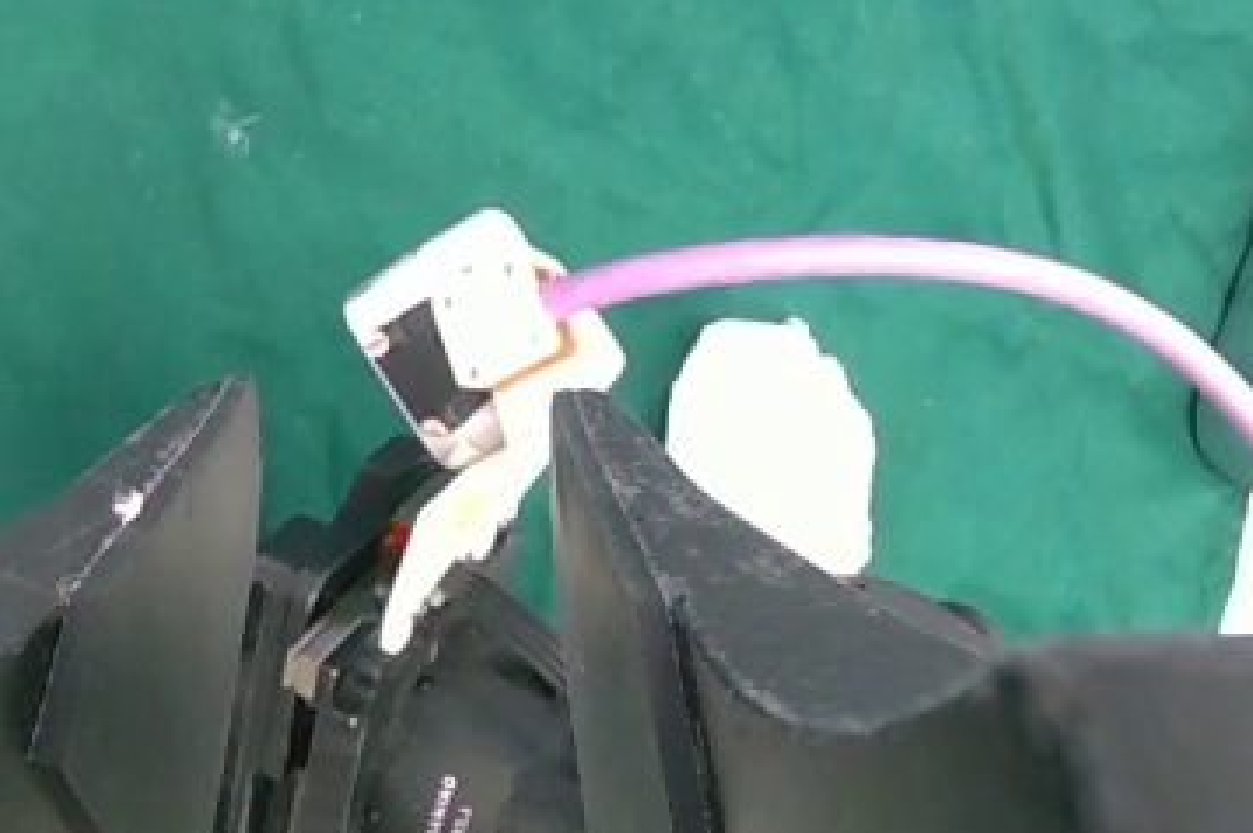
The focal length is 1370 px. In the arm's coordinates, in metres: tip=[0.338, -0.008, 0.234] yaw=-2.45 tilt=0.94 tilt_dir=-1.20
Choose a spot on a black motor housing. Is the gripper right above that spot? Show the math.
Black motor housing: at (453, 831)
Spot straight below the gripper: (91, 313)
Gap right in the image ≈ 0.050 m
Gap up in the image ≈ -0.096 m
Image right, in the arm's axes = (cos(yaw), sin(yaw)) = (cos(-2.45), sin(-2.45)) = (-0.770, -0.638)
Image up, in the arm's axes = (-sin(yaw), cos(yaw)) = (0.638, -0.770)
Move = gap right * image right + gap up * image up = 0.050 * (-0.770, -0.638) + (-0.096) * (0.638, -0.770) = (-0.100, 0.042) m
Goal = tip + move = (0.338, -0.008) + (-0.100, 0.042) = (0.238, 0.034) m
Distance to move = sqrt((-0.100)^2 + 0.042^2) = 0.108 m
Lined up (within 0.02 m)? 0.108 >= 0.02, so no
